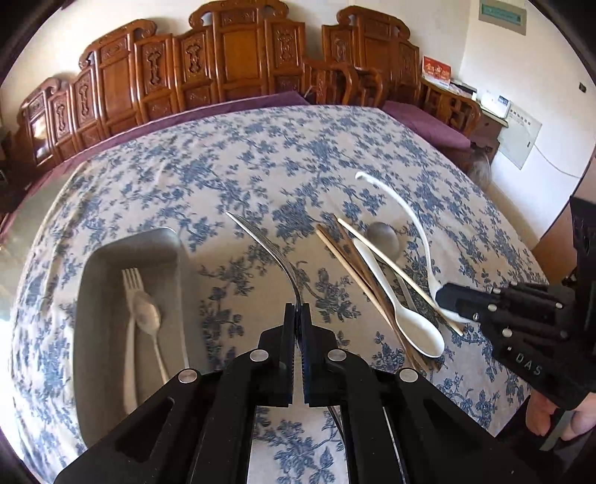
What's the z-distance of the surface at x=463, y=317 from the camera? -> Approx. 12.8 cm.
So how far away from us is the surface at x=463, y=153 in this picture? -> Approx. 87.1 cm.
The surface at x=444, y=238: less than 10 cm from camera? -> No.
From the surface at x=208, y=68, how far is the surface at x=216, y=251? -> Approx. 116.1 cm.
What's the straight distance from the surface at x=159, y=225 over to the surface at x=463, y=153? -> Approx. 129.6 cm.
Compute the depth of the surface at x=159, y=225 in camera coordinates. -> Approx. 26.7 cm.
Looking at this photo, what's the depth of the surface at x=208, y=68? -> Approx. 81.9 cm.
